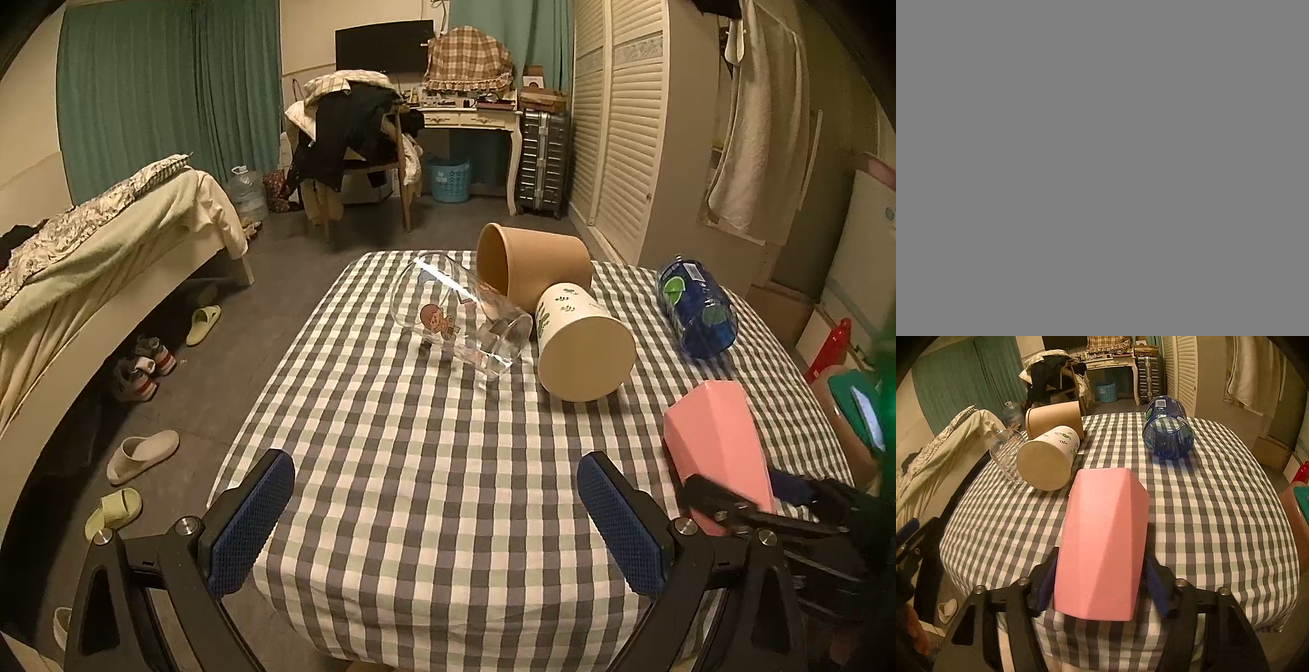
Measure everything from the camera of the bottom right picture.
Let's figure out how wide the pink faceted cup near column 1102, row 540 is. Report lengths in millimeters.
52 millimeters
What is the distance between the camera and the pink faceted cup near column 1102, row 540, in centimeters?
8.4 centimeters
